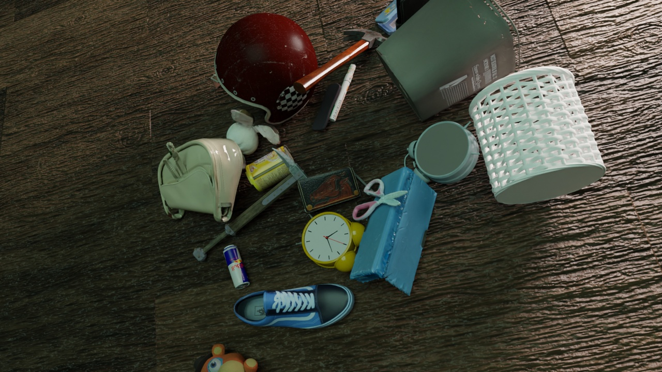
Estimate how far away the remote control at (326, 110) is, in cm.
109.9
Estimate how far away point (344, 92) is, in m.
1.096
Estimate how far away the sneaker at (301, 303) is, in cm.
93.4
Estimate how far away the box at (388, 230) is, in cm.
92.7
